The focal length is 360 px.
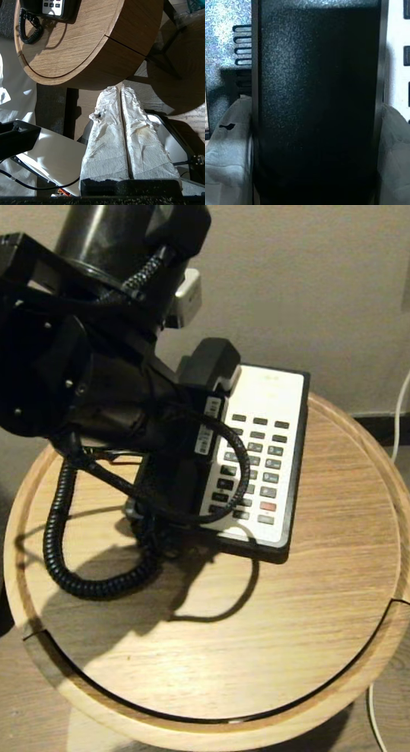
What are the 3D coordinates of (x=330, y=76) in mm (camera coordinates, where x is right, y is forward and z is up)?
(7, 113, 8)

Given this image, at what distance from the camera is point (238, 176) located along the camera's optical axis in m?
0.097

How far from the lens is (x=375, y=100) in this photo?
115mm

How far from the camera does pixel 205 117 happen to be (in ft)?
0.575

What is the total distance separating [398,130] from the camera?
0.123 m

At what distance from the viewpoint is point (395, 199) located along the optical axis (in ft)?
0.314

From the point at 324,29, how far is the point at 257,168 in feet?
0.161

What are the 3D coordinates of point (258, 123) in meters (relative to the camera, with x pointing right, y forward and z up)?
(-0.016, 0.116, -0.007)

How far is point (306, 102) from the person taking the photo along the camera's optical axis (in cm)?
11.4

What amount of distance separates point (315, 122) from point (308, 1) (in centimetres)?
3.7

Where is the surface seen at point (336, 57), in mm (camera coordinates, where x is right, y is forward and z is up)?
(8, 113, 14)

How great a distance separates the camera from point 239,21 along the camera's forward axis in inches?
6.29

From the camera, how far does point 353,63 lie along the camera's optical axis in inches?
4.44

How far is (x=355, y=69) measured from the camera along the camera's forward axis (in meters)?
0.113

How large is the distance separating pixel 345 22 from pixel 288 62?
0.021m
